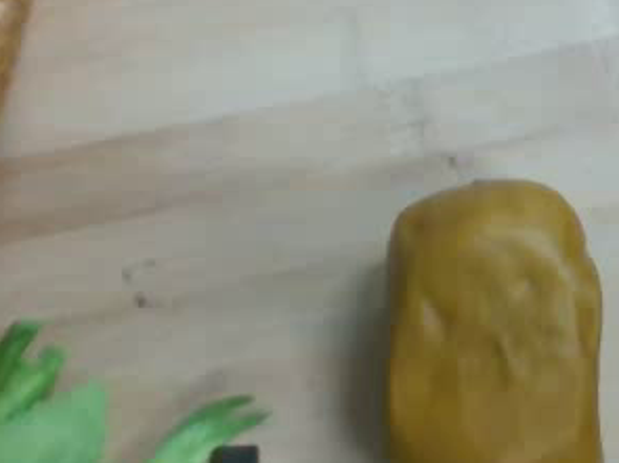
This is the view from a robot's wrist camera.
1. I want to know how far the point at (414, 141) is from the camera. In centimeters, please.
35.8cm
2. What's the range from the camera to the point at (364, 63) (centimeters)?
36.5cm
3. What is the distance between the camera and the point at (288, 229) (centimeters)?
35.2cm
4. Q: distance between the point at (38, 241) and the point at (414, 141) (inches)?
4.3in
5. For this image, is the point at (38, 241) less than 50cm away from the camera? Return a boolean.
true
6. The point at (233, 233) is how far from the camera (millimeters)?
352mm
